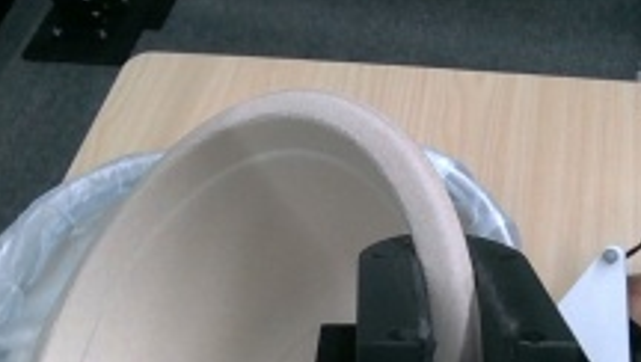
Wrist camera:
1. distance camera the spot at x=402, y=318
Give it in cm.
8.0
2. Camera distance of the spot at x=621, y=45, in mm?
1424
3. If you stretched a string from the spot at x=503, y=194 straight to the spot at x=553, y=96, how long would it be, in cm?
11.3
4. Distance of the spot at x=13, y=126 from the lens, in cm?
161.6
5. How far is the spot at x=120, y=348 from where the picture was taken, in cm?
18.0
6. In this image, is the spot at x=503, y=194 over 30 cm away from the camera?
Yes.
